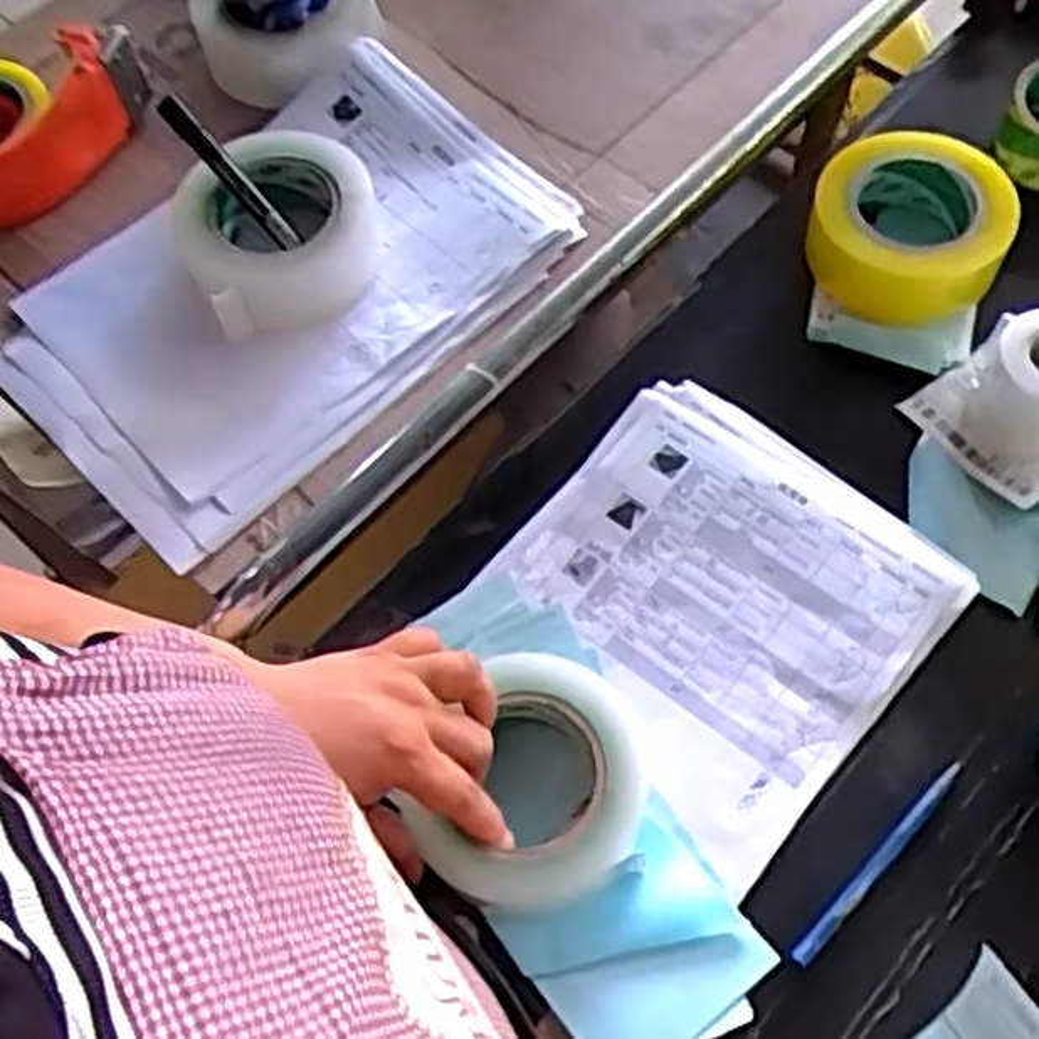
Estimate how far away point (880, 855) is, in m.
0.552
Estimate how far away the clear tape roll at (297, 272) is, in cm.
70.3
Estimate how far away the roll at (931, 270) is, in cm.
72.3
